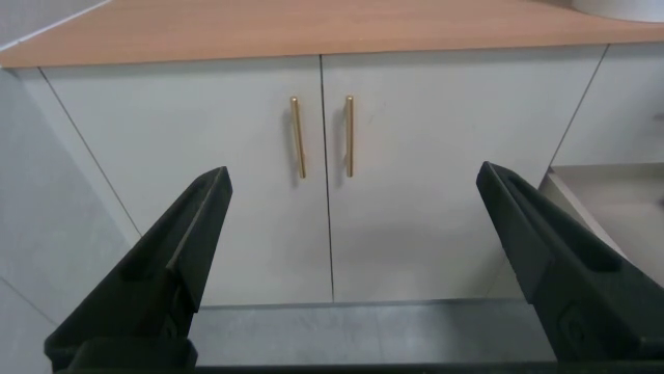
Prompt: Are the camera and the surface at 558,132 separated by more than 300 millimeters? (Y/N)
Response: Y.

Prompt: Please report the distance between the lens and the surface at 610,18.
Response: 474 millimeters.

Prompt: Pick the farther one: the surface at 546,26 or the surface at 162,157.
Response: The surface at 162,157.

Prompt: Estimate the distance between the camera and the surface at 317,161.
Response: 583 millimeters.

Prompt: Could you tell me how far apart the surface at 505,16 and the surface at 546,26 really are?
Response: 84 millimeters.

